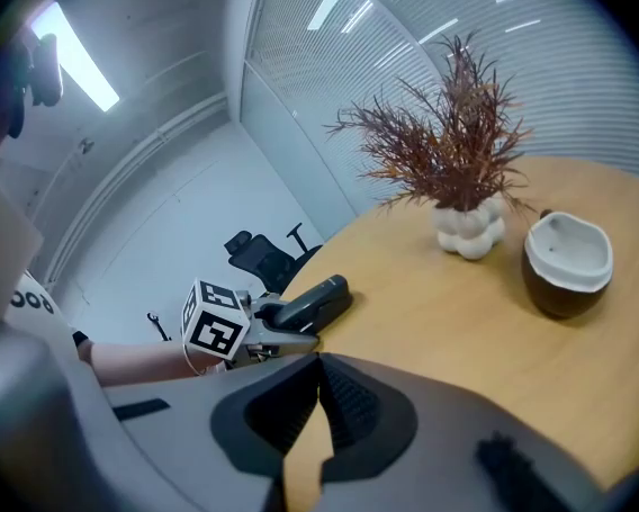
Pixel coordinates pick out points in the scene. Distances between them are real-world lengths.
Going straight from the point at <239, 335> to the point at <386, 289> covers 0.2 m.
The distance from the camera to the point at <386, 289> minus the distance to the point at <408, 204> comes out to -0.3 m.
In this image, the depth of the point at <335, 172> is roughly 1.4 m.
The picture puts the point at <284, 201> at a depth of 2.4 m.
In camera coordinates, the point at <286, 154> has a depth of 1.8 m.
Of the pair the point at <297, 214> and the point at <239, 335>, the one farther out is the point at <297, 214>.
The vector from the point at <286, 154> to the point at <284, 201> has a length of 0.7 m.
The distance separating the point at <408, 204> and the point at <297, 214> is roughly 2.1 m.
